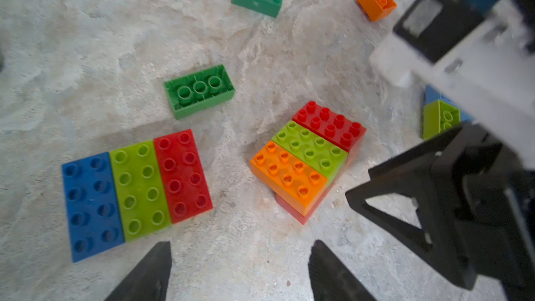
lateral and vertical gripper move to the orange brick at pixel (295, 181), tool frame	45 mm to the right / 32 mm down
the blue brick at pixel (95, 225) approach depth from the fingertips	37 mm
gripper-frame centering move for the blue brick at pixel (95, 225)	96 mm to the left / 32 mm down
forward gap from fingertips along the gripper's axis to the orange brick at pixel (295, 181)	78 mm
